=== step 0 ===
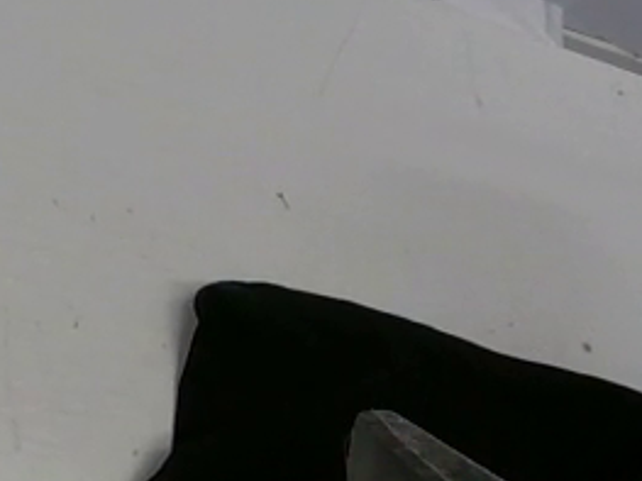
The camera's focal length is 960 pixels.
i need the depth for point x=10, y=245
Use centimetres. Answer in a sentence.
Point x=10, y=245 is at a depth of 41.6 centimetres.

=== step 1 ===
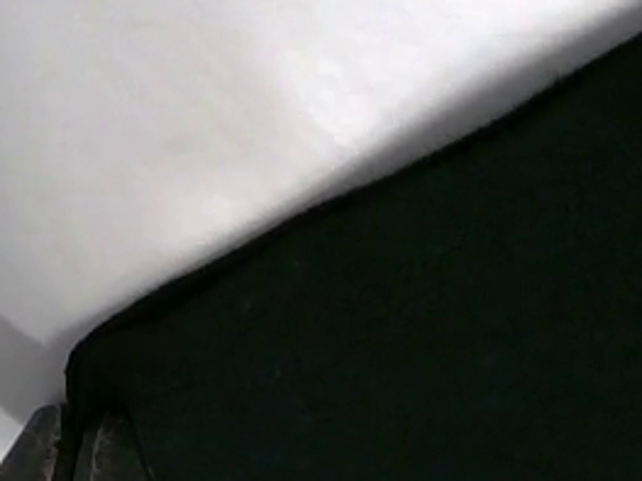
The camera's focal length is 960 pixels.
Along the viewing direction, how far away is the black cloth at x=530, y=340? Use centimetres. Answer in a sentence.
The camera is separated from the black cloth at x=530, y=340 by 14.6 centimetres.

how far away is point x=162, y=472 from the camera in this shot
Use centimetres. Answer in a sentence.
In camera coordinates, point x=162, y=472 has a depth of 15.1 centimetres.

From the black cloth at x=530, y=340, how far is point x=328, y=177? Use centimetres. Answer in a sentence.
In the real scene, the black cloth at x=530, y=340 and point x=328, y=177 are separated by 4.3 centimetres, point to point.

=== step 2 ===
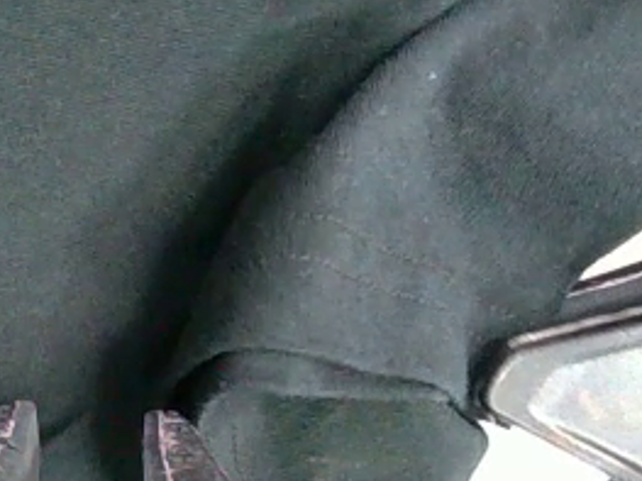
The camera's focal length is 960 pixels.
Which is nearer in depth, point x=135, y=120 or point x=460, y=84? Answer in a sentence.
Weighing point x=135, y=120 against point x=460, y=84 for camera distance, the nearer is point x=135, y=120.

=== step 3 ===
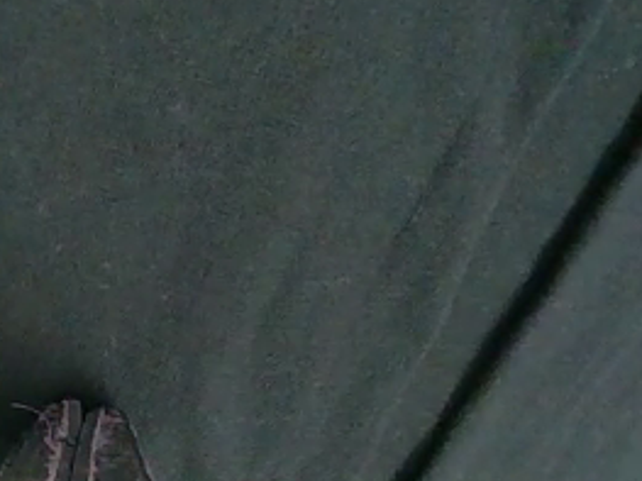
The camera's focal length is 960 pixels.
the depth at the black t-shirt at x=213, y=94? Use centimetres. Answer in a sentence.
The black t-shirt at x=213, y=94 lies at roughly 12.8 centimetres from the camera.

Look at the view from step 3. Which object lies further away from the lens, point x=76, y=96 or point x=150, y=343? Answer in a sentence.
Of point x=76, y=96 and point x=150, y=343, the one farther from the camera is point x=150, y=343.

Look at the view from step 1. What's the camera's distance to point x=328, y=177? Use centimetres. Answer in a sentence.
Along the camera's viewing axis, point x=328, y=177 is 12.4 centimetres out.

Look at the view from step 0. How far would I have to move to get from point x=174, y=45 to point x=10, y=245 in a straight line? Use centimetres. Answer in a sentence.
The distance from point x=174, y=45 to point x=10, y=245 is 15.7 centimetres.

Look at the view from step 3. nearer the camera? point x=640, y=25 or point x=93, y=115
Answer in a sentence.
Depth-wise, of point x=640, y=25 and point x=93, y=115, the nearer is point x=93, y=115.

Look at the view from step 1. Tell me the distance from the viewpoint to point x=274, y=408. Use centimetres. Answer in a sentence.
The picture puts point x=274, y=408 at a depth of 14.6 centimetres.

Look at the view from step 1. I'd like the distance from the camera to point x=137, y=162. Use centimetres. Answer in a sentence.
Point x=137, y=162 lies at roughly 11.8 centimetres from the camera.

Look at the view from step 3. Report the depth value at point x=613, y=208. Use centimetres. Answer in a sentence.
The range from the camera to point x=613, y=208 is 18.0 centimetres.

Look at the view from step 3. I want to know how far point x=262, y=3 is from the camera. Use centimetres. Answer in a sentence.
Point x=262, y=3 has a depth from the camera of 12.6 centimetres.

